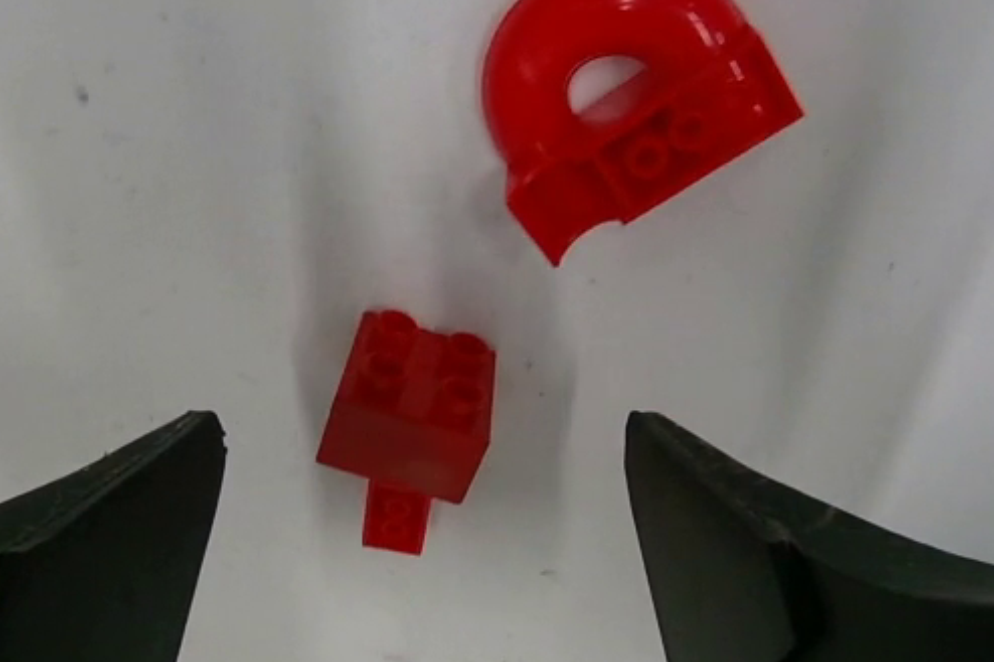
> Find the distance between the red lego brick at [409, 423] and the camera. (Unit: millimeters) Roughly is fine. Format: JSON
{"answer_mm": 150}
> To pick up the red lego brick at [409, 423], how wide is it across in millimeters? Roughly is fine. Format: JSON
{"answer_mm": 30}
